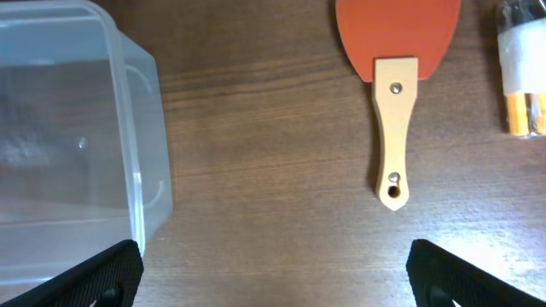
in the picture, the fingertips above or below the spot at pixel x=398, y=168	below
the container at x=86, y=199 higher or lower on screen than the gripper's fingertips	higher
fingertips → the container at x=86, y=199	29.3cm
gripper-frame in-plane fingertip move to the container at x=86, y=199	left: 20.5cm, down: 10.3cm
